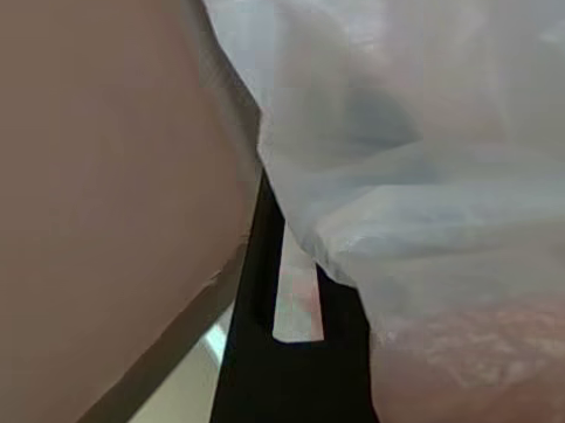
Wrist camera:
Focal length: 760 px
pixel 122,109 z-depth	0.443 m
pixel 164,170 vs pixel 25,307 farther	pixel 164,170
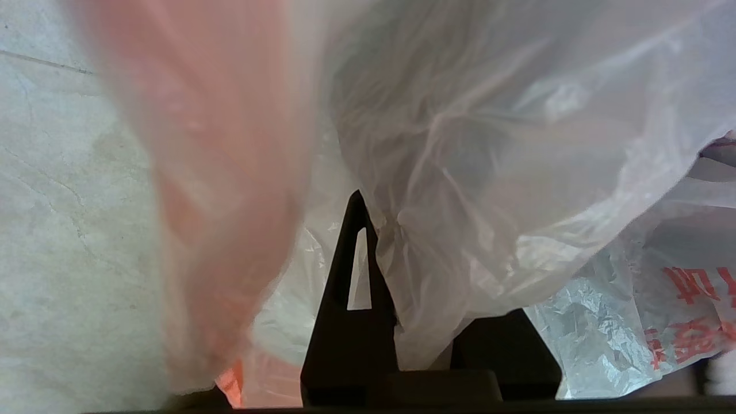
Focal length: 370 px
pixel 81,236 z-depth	0.336 m
